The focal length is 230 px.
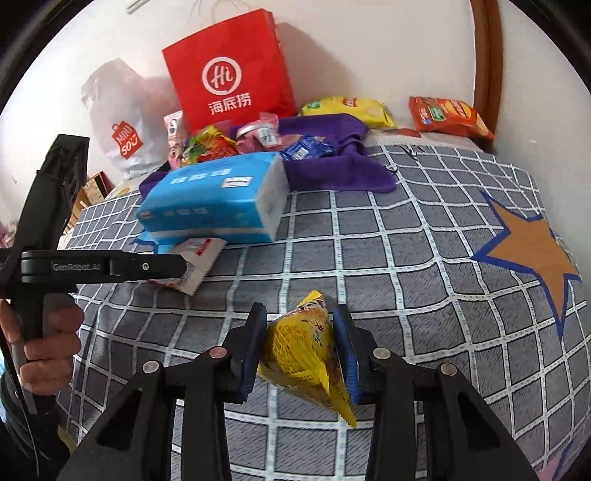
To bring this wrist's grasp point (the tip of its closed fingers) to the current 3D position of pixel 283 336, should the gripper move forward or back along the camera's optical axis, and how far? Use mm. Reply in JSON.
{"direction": "back", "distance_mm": 36}

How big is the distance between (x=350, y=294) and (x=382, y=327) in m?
0.035

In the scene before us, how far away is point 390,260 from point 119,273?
0.643 feet

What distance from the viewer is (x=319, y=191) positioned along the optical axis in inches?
9.95

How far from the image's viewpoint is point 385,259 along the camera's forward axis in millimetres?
177

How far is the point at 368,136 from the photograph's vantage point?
34.7 cm

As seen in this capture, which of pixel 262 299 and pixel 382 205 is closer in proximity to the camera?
pixel 262 299

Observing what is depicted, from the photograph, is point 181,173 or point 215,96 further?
point 215,96

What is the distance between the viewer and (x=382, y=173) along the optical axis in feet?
0.769

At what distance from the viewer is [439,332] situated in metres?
0.123

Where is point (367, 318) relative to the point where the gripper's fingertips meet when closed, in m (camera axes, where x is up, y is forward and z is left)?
(-0.009, 0.018, -0.045)

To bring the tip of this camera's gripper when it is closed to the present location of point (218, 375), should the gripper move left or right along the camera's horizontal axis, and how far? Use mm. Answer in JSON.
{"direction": "left", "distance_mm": 29}

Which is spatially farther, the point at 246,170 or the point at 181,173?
the point at 181,173

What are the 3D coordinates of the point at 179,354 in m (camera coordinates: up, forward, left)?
(-0.076, 0.140, 0.090)

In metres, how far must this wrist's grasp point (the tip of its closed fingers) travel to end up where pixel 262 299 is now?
0.052

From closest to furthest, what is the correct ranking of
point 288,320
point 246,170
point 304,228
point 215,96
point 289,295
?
point 288,320, point 289,295, point 246,170, point 304,228, point 215,96

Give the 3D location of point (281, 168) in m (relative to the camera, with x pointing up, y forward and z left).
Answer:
(0.086, 0.225, 0.019)

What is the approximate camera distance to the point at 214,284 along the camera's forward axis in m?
0.189

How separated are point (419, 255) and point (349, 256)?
6.0 centimetres

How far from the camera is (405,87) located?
0.380 meters

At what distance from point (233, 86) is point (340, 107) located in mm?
212

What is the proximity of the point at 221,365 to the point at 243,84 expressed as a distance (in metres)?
0.449

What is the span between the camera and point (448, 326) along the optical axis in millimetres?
123

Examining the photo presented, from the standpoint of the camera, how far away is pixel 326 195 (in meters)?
0.246

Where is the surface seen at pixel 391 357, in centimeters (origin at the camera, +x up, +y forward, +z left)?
(-3.9, 7.3, -3.4)

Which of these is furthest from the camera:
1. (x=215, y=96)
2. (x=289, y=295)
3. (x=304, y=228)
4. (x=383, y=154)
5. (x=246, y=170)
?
(x=215, y=96)

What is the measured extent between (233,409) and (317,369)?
0.267ft
